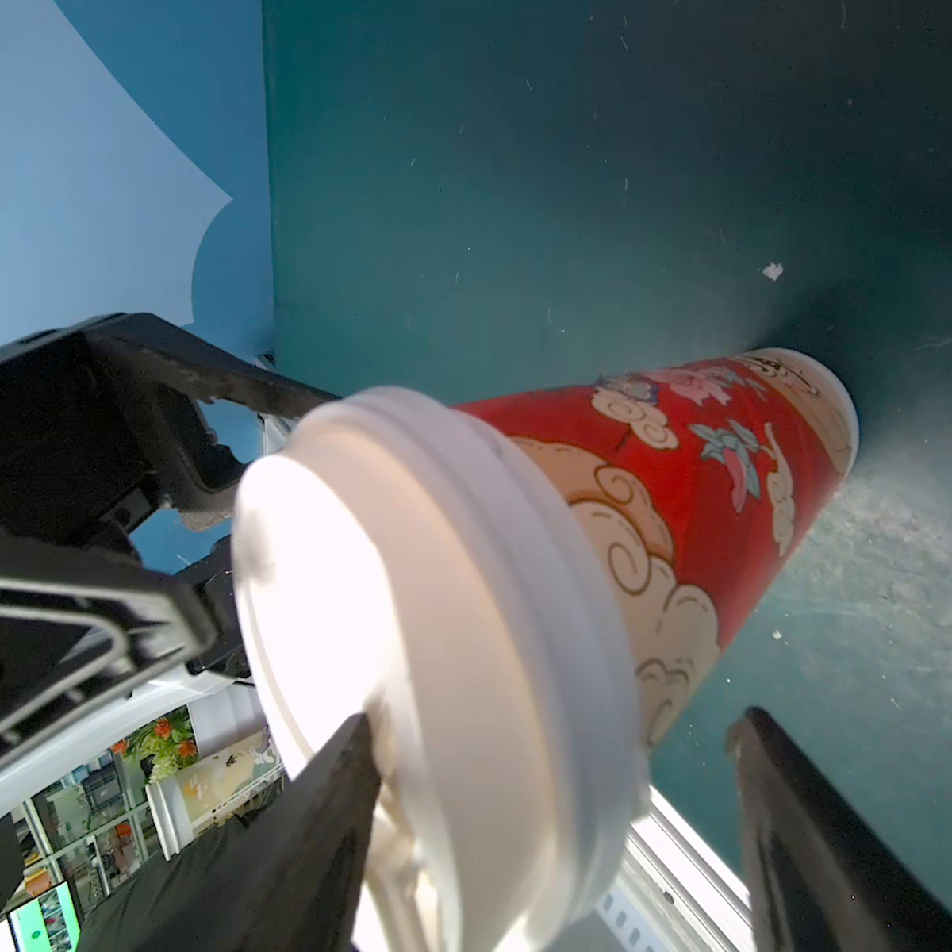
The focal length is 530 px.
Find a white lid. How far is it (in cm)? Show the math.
Position in the image: (382, 481)
Edge pixels: (282, 451), (618, 864)
Span in pixels = √((618 − 282)² + (864 − 451)²) = 532 px
Physical span ≈ 7.7 cm
Distance = focal length × physical span ÷ span in pixels = 530 × 7.7 ÷ 532 = 7.7 cm
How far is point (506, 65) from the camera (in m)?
0.27
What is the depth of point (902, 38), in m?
0.16
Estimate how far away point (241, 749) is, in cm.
78.6
